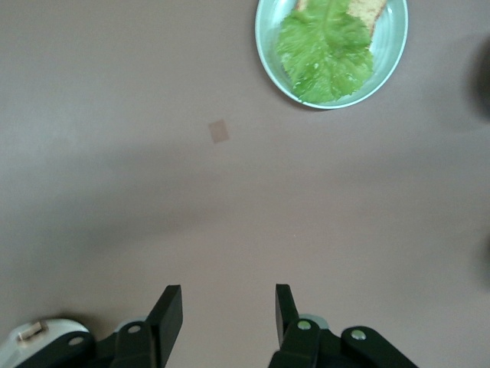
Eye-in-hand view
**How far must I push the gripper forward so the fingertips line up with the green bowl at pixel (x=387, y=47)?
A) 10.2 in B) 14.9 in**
A

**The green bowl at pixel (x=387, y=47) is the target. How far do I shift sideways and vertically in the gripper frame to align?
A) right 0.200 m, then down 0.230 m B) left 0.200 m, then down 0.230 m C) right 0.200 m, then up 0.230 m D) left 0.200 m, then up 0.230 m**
C

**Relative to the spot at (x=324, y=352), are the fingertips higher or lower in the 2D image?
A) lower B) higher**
B

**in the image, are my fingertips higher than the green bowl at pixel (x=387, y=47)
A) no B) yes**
A

